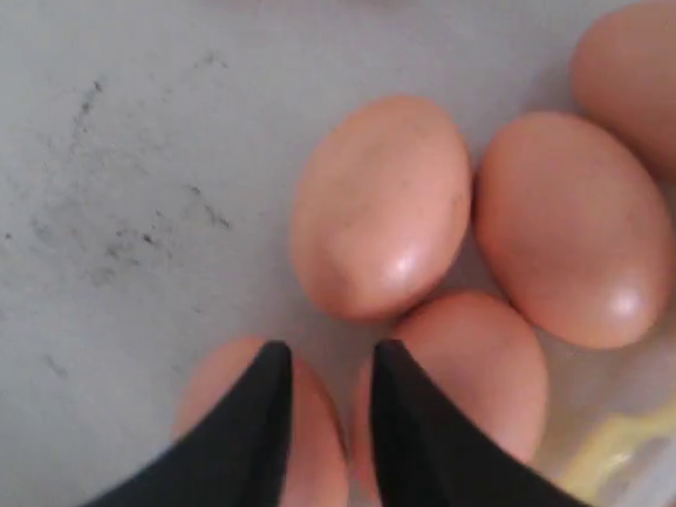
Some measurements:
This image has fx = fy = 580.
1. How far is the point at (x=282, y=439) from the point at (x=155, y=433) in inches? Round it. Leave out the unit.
3
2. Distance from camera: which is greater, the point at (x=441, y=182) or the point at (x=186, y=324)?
point at (x=186, y=324)
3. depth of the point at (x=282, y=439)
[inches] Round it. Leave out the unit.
4
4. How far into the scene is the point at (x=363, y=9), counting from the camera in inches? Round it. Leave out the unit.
7
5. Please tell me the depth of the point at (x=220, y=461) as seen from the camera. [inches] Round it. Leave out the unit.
3
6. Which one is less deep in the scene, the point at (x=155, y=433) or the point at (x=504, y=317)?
point at (x=504, y=317)
